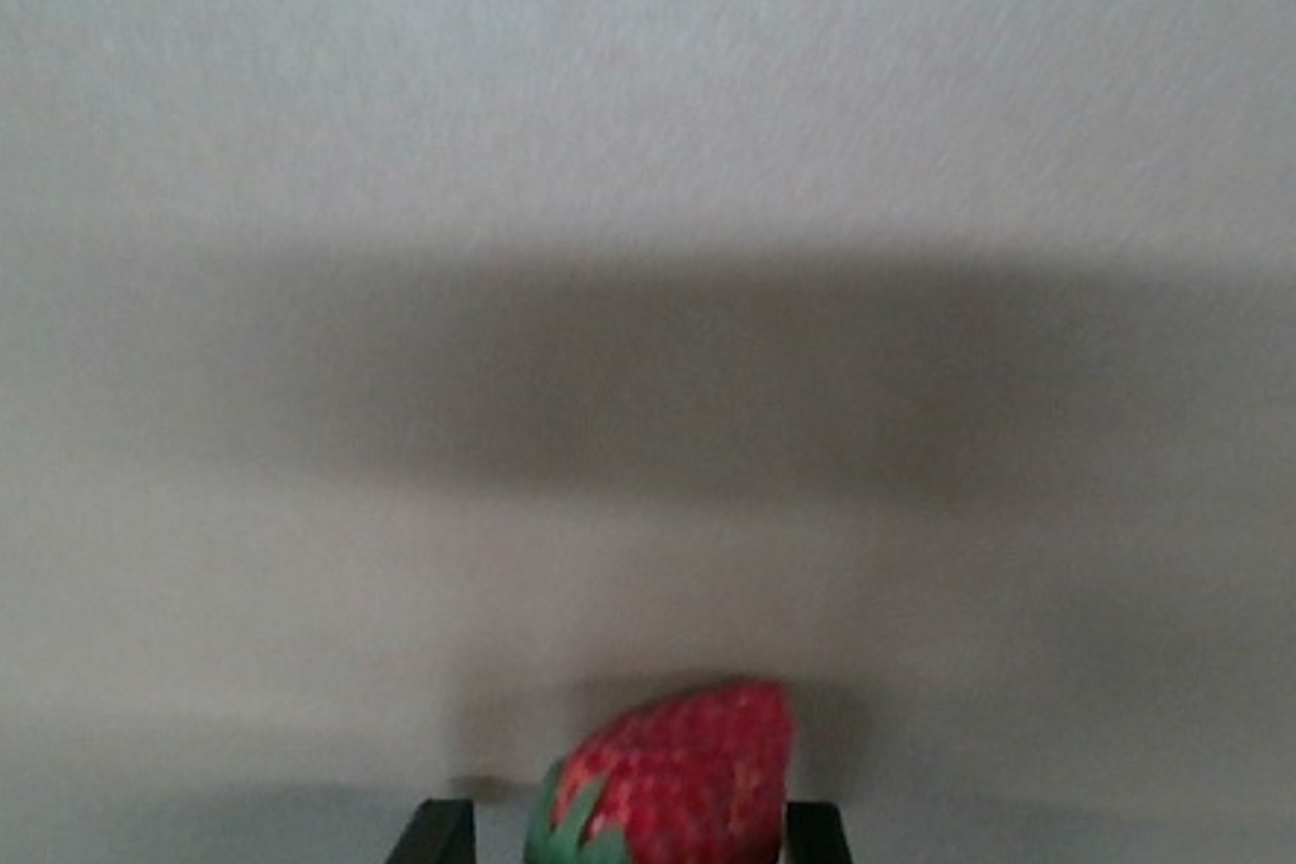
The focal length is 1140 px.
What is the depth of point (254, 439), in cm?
14.4
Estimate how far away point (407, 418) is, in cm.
14.3
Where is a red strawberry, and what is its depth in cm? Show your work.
Location: (674, 815)
Endpoints: (534, 806), (782, 834)
Size in pixels = √((782 − 534)² + (834 − 806)²) = 250 px
Actual size ≈ 3.0 cm
Distance = focal length × actual size / size in pixels = 1140 × 3.0 / 250 = 13.7 cm
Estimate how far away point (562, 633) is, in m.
0.15
